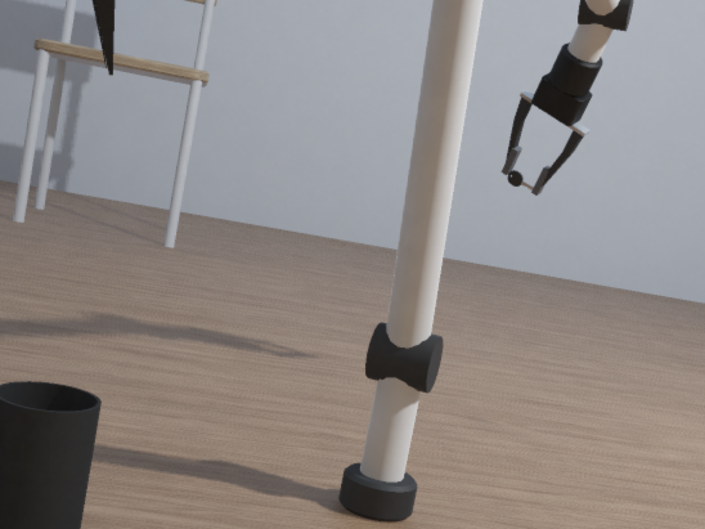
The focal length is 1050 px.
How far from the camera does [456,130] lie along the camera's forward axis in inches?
36.02

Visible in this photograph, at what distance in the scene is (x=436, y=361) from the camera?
99.4 cm

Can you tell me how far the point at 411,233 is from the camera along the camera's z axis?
3.092 ft

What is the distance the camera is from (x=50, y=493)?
2.544 feet

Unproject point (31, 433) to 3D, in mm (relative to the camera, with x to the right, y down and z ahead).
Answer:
(-234, 123, 764)

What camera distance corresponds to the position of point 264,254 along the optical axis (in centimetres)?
295.9

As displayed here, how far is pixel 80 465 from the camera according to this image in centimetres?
79.0

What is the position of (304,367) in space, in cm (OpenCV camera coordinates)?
(-7.3, 15.5, 158.4)

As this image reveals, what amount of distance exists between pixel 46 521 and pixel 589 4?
87.7 centimetres

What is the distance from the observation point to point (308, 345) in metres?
1.759

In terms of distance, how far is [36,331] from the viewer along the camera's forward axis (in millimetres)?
1486

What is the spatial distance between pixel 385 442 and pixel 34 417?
0.348m

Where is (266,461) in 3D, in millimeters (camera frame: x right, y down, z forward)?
(-89, 206, 1096)

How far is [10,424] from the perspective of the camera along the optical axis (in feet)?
2.512
